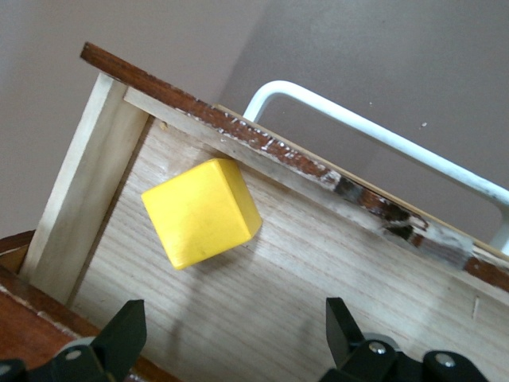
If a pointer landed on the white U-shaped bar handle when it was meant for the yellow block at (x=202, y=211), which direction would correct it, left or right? left
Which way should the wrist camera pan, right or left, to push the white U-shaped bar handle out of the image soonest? left
